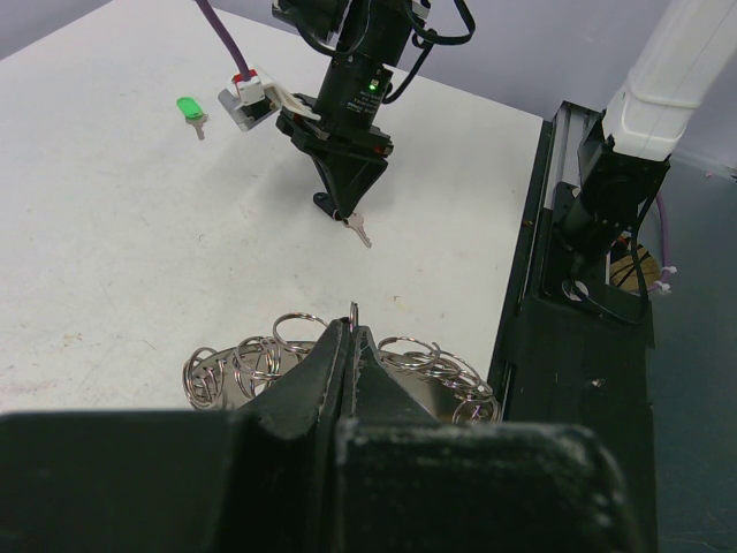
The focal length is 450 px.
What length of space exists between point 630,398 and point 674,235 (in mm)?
269

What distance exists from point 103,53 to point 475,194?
1.798 feet

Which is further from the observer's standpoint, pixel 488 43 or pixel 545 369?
pixel 488 43

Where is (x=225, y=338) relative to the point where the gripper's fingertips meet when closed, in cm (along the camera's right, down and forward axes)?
(-12.1, 3.3, 25.4)

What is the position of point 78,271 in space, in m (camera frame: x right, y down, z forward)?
(-0.270, -0.010, 0.421)

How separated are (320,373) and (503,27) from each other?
0.726 m

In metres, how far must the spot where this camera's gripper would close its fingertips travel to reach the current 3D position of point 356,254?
0.334

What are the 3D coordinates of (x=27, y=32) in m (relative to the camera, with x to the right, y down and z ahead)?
(-0.467, -0.343, 0.618)

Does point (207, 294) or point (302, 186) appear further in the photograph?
point (302, 186)

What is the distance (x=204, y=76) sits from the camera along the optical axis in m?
0.627

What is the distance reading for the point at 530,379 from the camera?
422 mm

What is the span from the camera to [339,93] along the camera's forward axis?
39.5cm

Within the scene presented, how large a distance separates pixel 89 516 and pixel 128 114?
63.7 cm

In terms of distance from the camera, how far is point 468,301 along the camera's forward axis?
0.467 m

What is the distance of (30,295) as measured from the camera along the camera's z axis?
40.0cm

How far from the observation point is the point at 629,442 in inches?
15.69

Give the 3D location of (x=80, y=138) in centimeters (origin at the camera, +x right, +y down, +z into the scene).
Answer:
(-33.3, -16.6, 52.1)

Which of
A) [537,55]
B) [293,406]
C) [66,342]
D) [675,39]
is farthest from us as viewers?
[537,55]

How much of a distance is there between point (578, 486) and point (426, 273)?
453 mm

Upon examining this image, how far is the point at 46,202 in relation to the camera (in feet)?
1.518

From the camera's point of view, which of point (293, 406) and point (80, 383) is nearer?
point (293, 406)

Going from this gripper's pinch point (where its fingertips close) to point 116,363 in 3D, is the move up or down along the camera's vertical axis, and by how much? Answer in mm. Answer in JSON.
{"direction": "down", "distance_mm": 51}

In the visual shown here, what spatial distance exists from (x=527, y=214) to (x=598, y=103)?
29.3 centimetres

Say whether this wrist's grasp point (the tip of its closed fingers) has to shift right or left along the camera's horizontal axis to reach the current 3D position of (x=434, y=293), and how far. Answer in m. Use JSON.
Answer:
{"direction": "right", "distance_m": 0.075}

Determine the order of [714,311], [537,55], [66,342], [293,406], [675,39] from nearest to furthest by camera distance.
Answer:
[293,406], [675,39], [66,342], [714,311], [537,55]

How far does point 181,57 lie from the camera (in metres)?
0.647

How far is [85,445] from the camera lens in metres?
0.032
